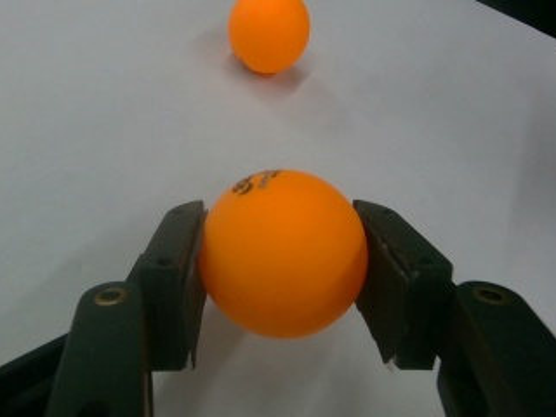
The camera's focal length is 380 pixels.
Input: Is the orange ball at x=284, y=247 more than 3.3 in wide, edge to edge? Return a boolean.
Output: False
